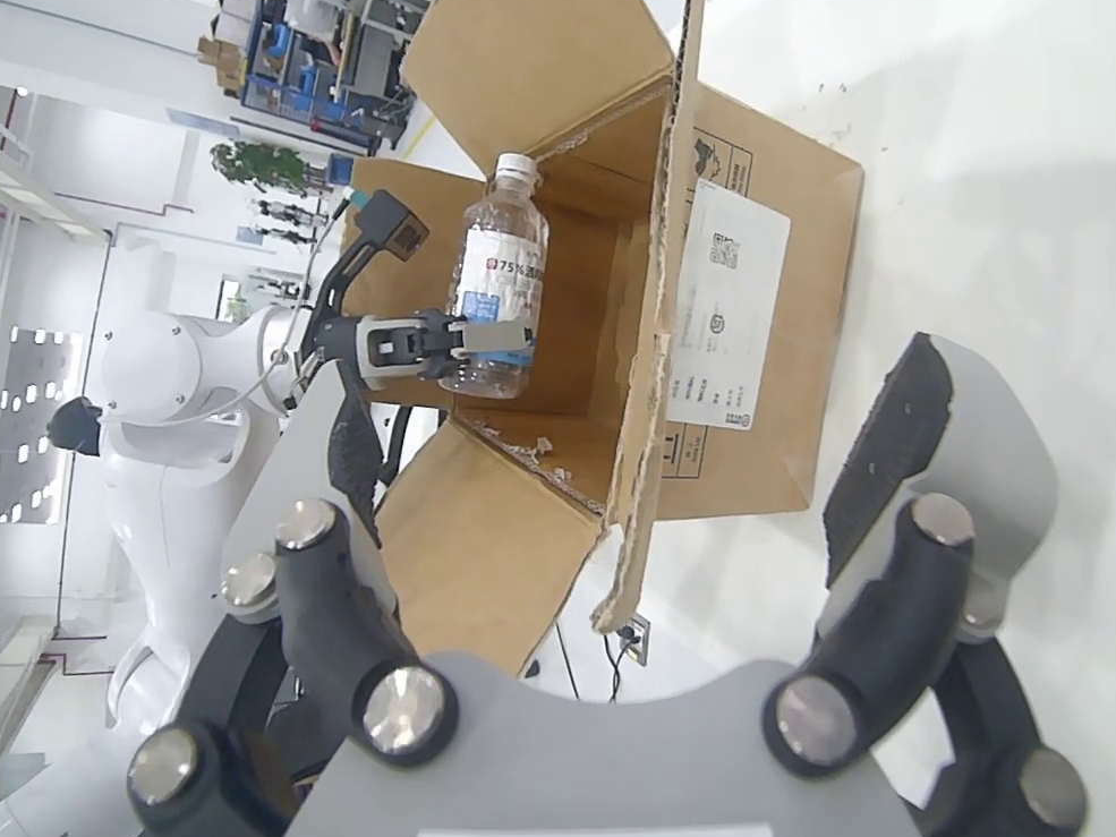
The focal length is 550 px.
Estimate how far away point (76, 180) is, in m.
5.903
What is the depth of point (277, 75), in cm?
519.0
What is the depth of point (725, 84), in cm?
48.1
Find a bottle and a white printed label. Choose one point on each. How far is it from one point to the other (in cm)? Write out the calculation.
Bottle: pixel (504, 240), depth ~ 38.6 cm
White printed label: pixel (737, 240), depth ~ 29.8 cm
Difference in the image plane ~ 14.7 cm
Depth difference = 38.6 - 29.8 = 8.8 cm
Total distance = sqrt(difference in the image plane**2 + depth difference**2) = sqrt(14.7**2 + 8.8**2) = 17.1 cm
